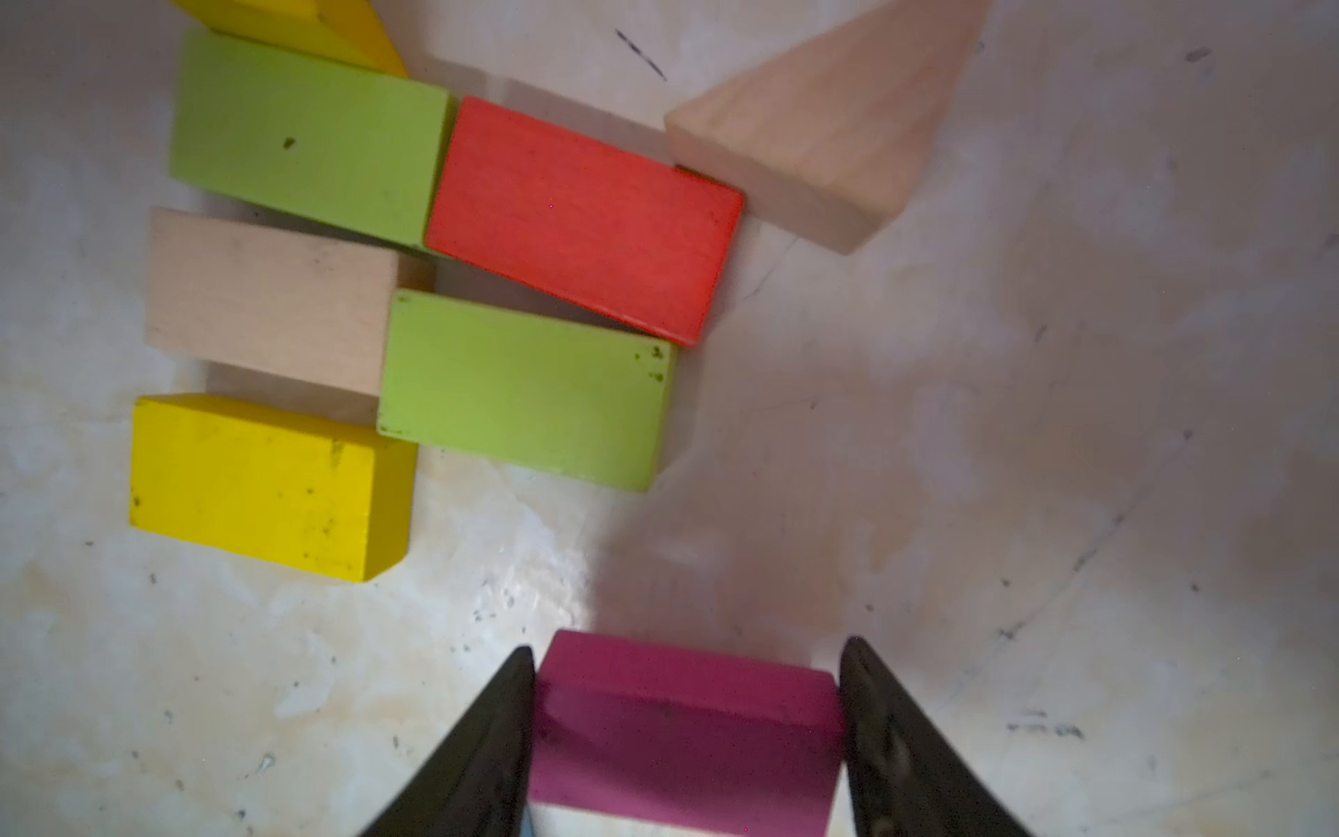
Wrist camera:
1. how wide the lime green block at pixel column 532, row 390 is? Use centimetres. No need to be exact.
3 centimetres
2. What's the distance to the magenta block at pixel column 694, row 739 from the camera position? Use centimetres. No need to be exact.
9 centimetres
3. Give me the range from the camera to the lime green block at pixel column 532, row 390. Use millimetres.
100 millimetres
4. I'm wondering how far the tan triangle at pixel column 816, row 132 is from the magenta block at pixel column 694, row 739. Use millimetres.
101 millimetres
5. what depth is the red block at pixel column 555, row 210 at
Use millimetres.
95 millimetres
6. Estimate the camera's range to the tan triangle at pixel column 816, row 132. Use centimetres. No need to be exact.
8 centimetres
